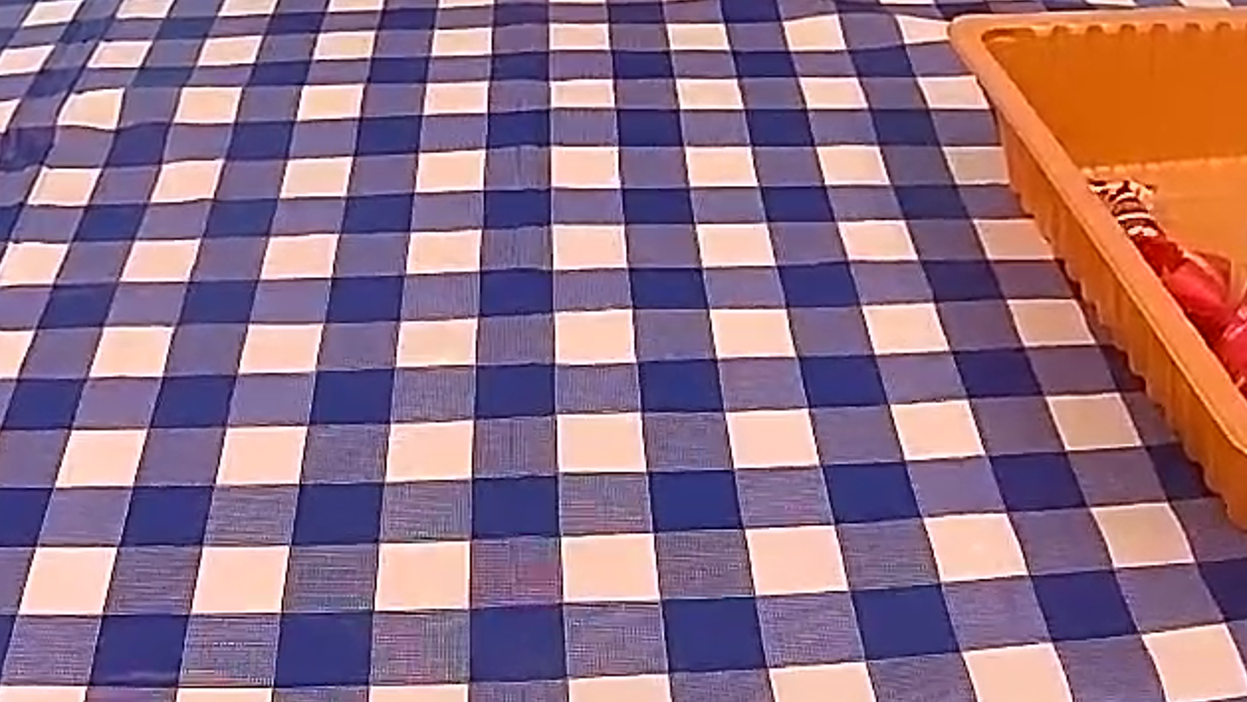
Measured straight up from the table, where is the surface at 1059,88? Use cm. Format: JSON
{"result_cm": 3.6}

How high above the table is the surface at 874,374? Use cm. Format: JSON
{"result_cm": 0.0}

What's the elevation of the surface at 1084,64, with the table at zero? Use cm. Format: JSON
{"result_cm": 4.6}

